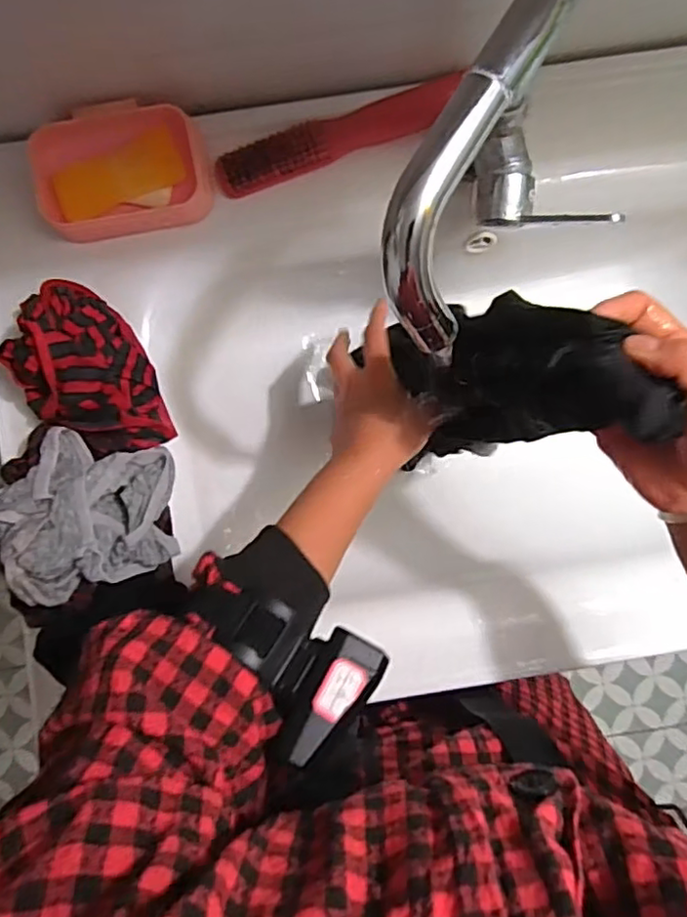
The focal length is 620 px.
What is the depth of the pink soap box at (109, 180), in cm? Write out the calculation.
Edges: (30, 171), (211, 171)
Physical span ≈ 13.9 cm
Apparent span = 211 - 30 = 181 px
Distance from the camera = focal length * physical span / apparent span = 620 * 13.9 / 181 = 47.6 cm
